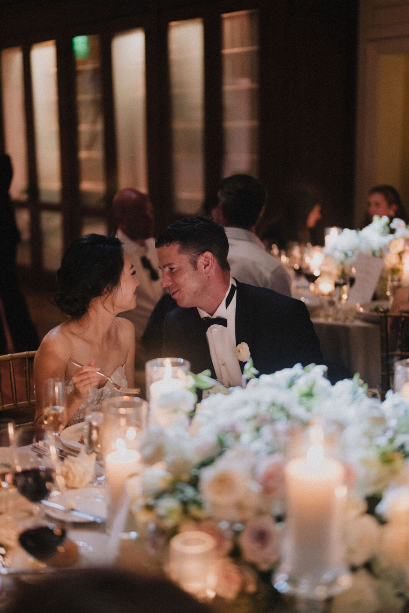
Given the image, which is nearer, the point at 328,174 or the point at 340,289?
the point at 340,289

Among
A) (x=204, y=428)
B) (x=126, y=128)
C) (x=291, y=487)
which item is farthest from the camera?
(x=126, y=128)

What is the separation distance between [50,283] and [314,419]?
7542 millimetres

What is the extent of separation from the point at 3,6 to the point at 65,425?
7.54 metres

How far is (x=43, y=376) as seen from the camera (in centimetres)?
238

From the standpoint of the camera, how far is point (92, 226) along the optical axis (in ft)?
25.2

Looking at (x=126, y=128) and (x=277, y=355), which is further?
(x=126, y=128)

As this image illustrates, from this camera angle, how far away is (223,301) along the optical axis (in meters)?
2.46

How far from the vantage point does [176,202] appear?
6.75 meters

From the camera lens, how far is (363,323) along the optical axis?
365 centimetres

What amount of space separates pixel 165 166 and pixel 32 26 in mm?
2765

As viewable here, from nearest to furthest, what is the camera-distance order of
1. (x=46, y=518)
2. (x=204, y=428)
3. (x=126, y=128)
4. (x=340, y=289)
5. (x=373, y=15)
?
(x=204, y=428)
(x=46, y=518)
(x=340, y=289)
(x=373, y=15)
(x=126, y=128)

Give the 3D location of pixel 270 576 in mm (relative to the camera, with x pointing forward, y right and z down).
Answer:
(996, 97, 399)

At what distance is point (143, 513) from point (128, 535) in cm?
5

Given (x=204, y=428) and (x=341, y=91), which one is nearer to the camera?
(x=204, y=428)

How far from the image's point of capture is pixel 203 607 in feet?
2.29

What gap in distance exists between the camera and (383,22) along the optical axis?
5.91 meters

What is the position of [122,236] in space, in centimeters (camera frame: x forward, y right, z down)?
(428, -52, -44)

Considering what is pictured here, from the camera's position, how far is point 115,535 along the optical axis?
3.51ft

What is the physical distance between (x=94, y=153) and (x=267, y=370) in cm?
568

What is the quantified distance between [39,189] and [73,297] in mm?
6237

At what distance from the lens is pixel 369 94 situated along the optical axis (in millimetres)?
6023

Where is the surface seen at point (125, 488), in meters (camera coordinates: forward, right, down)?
(1.09, -0.13, 0.29)
